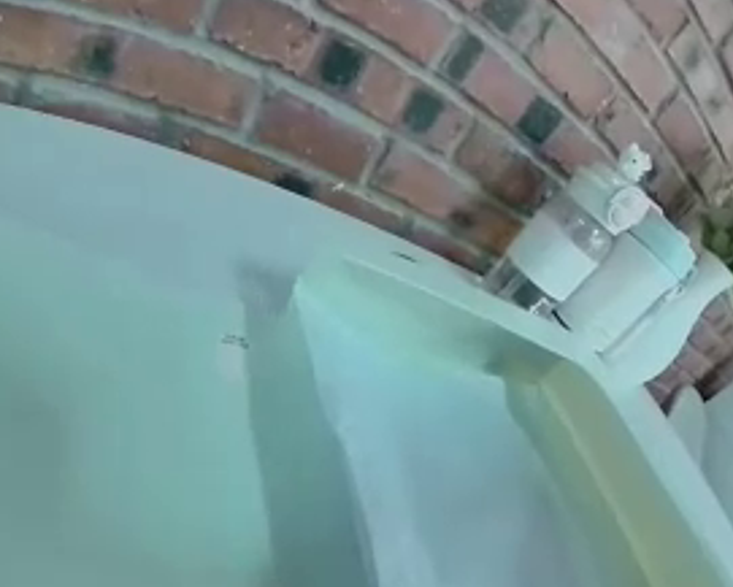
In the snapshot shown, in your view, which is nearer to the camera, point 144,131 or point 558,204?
point 144,131

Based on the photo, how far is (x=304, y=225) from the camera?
1.085 ft

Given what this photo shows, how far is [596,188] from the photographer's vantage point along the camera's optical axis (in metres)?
0.34

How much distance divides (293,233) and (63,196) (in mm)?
157

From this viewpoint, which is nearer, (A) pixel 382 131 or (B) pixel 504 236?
(A) pixel 382 131

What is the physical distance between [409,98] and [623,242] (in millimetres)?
252

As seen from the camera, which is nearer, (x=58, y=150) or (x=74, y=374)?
(x=74, y=374)

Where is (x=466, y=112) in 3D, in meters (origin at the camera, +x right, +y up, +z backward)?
(0.090, 0.169, -0.371)

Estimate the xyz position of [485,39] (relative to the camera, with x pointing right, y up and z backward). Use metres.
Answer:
(0.099, 0.222, -0.332)

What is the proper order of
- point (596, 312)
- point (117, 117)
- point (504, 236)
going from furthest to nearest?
point (504, 236) > point (596, 312) > point (117, 117)

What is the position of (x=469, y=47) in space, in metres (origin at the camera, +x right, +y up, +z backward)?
(0.085, 0.214, -0.335)

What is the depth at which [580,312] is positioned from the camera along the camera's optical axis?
0.42m

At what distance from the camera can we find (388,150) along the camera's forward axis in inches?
14.96

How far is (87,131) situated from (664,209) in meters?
0.65

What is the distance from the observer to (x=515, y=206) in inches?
17.65

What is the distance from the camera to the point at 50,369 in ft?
0.43

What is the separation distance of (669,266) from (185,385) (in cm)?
44.0

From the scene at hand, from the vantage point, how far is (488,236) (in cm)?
46.6

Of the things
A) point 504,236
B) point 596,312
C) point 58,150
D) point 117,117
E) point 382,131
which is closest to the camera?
point 58,150

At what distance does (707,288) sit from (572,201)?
0.831 feet

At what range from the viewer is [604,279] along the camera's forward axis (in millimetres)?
400

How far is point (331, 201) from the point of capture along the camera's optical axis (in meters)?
0.40

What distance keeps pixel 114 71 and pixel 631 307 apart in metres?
0.52
